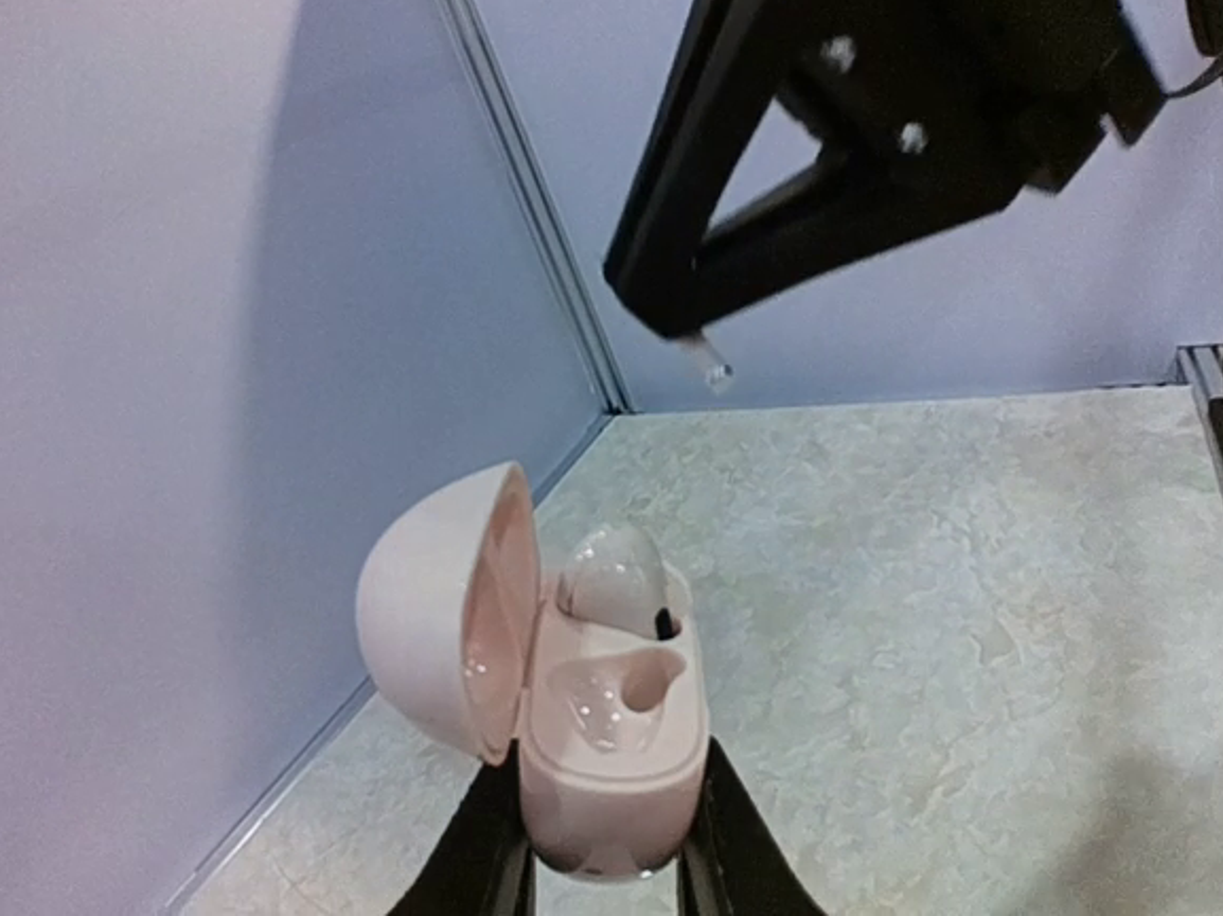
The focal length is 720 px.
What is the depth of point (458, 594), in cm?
6.8
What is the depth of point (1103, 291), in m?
0.626
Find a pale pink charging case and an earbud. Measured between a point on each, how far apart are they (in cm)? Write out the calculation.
Pale pink charging case: pixel (473, 652), depth ≈ 6.9 cm
Earbud: pixel (615, 582), depth ≈ 8.7 cm
Difference across the image ≈ 1.5 cm
Depth difference = 8.7 - 6.9 = 1.8 cm
Straight-line distance = √(difference across the image² + depth difference²) = √(1.5² + 1.8²) = 2.3 cm
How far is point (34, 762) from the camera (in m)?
0.383
